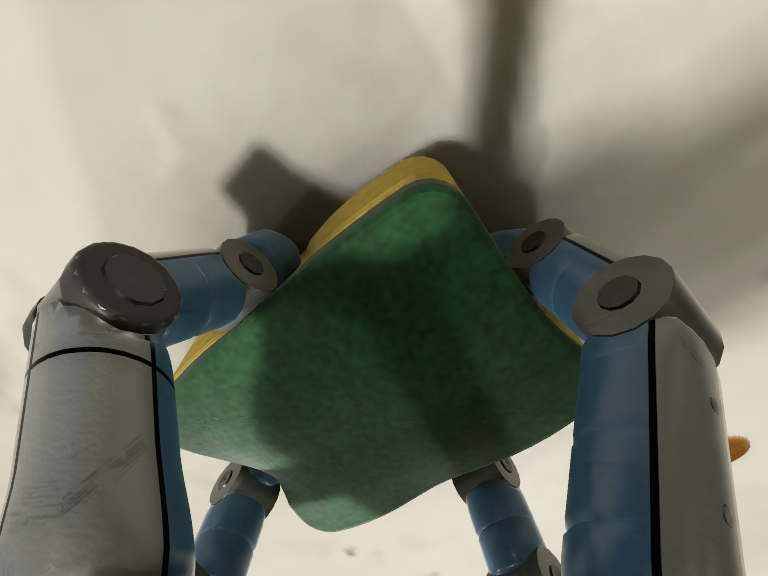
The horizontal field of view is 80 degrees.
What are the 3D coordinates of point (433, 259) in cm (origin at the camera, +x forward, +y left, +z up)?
(8.2, -0.9, 0.5)

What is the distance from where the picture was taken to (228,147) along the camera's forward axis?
10.5 cm

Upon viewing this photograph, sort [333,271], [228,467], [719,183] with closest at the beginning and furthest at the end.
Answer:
[333,271] < [719,183] < [228,467]

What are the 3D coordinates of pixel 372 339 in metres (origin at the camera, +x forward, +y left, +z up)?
(0.089, 0.002, -0.010)

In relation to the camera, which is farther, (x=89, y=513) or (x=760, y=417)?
(x=760, y=417)

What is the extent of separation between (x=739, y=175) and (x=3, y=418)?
0.745ft

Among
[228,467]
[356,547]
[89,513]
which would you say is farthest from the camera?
[356,547]

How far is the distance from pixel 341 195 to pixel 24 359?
0.375 ft

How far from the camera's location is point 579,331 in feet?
0.239

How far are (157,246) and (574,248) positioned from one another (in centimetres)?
10.1

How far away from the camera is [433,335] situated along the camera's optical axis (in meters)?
0.088

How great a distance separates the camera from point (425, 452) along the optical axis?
106 mm

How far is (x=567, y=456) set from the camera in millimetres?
154

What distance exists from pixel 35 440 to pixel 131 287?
0.022m

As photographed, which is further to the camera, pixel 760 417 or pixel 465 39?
pixel 760 417

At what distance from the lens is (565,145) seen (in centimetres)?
10.2

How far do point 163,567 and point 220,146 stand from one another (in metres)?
0.088

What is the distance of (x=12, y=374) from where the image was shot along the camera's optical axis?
144 millimetres

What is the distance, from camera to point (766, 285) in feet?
0.388

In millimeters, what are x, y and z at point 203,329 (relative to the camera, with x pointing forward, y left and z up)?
(79, 31, -7)

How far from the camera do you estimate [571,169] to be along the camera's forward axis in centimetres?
10.5

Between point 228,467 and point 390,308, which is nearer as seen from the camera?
point 390,308
